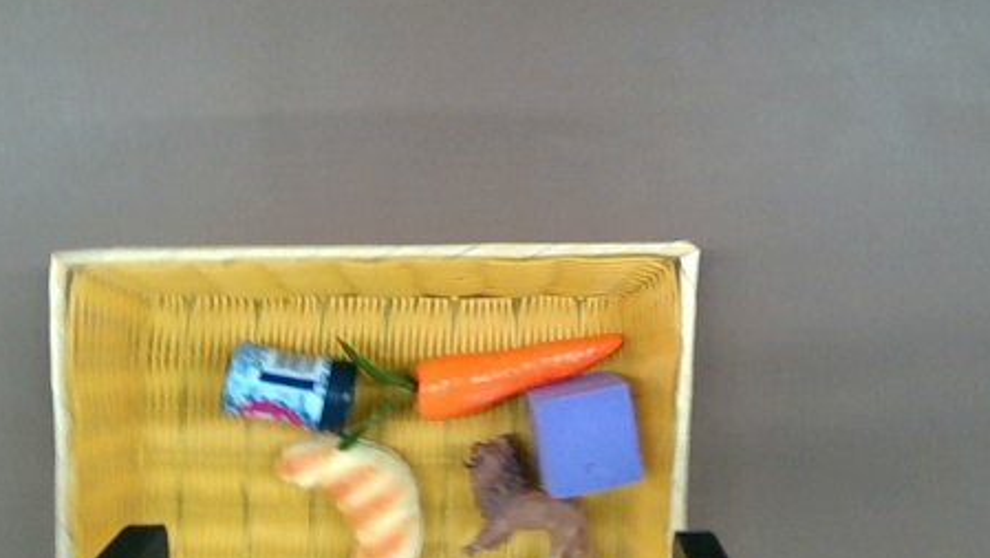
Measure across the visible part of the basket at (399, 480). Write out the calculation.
Actual span ≈ 37.2 cm
Edges: (57, 485), (683, 477)
Span in the image = √((683 - 57)² + (485 - 477)²) = 626 px
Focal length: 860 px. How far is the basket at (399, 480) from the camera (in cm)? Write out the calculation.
Depth = focal length × actual span / span in the image = 860 × 37.2 / 626 = 51.1 cm
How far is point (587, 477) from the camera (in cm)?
52.8
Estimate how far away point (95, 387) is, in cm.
52.5
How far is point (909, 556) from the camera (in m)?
0.600
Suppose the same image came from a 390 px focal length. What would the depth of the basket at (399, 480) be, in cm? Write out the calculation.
Depth = focal length × actual span / span in the image = 390 × 37.2 / 626 = 23.2 cm
